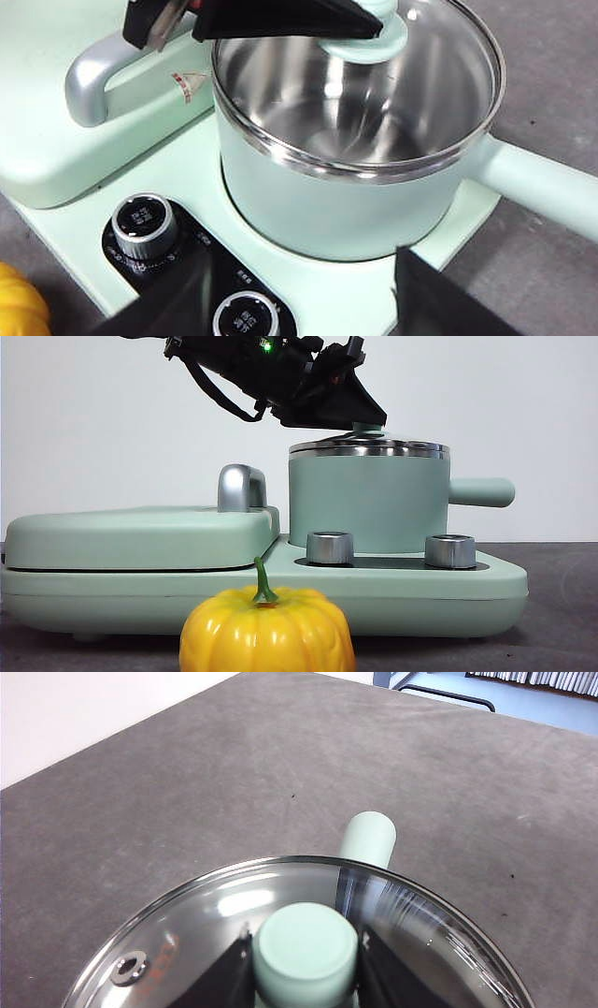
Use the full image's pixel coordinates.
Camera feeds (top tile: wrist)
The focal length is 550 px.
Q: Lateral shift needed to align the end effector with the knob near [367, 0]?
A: Right 3.2 cm
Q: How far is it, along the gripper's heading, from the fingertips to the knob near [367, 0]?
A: About 16.8 cm
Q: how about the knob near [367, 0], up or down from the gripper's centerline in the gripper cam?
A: Up
